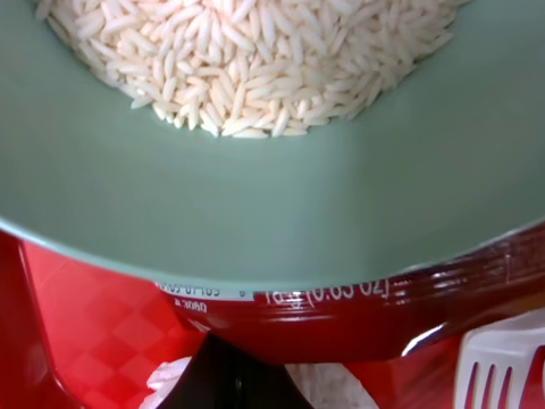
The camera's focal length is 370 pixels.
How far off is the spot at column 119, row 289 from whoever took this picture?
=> approximately 104 mm
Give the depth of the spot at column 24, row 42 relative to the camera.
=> approximately 63 mm
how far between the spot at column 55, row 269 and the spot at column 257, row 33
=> approximately 83 mm
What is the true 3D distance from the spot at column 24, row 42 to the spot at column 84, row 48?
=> approximately 10 mm
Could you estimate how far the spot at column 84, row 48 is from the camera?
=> approximately 67 mm
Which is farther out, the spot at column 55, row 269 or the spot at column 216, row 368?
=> the spot at column 55, row 269
